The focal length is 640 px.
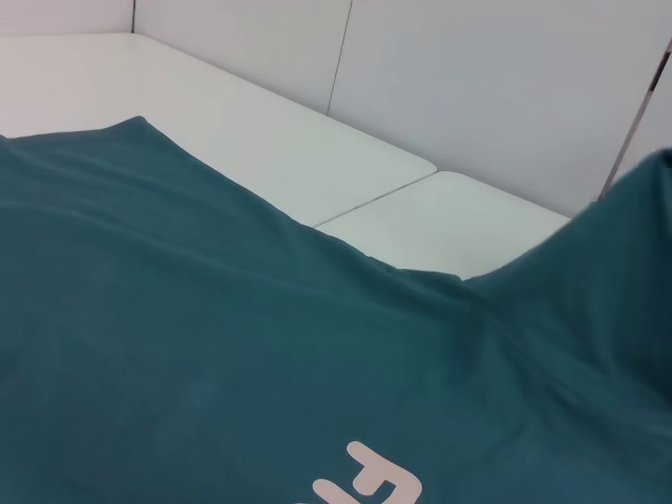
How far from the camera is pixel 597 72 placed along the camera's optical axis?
0.679m

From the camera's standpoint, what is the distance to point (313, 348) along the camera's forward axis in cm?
42.3

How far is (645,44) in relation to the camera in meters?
0.647

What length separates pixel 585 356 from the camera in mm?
445

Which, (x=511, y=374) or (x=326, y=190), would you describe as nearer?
(x=511, y=374)

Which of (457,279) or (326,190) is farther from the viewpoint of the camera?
(326,190)

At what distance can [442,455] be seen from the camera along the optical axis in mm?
364

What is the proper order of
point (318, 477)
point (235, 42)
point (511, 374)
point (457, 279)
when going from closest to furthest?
point (318, 477) < point (511, 374) < point (457, 279) < point (235, 42)

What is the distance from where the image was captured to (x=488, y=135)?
0.766 meters

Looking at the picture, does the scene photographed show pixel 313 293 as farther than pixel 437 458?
Yes

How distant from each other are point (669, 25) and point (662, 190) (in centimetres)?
30.9

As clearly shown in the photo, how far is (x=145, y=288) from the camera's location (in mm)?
440

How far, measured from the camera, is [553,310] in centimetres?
45.5

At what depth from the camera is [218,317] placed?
16.91 inches

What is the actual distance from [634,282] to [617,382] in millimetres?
69

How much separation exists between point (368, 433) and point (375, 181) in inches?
15.48

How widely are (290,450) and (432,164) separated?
0.528 metres

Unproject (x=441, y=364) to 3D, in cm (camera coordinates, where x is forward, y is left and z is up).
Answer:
(43.2, -7.6, -7.3)

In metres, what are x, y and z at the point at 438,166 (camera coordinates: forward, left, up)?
(0.814, -0.139, 0.115)

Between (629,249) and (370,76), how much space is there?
0.484 meters

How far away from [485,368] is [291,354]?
132 millimetres

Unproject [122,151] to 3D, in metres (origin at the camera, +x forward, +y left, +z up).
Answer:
(0.622, 0.200, 0.101)

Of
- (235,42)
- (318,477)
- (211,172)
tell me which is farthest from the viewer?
(235,42)
